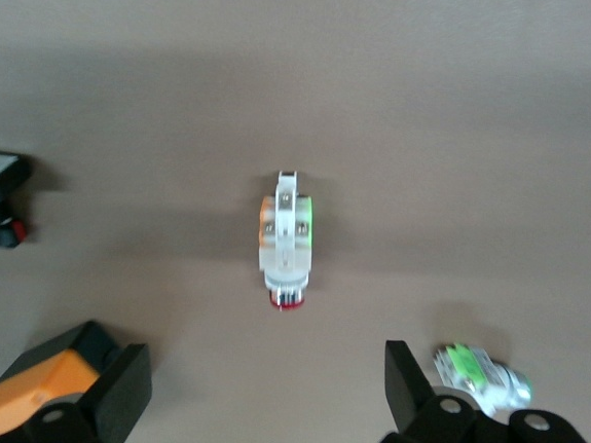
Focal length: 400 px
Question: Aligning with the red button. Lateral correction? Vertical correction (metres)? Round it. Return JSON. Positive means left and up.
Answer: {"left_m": -0.01, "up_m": 0.03}

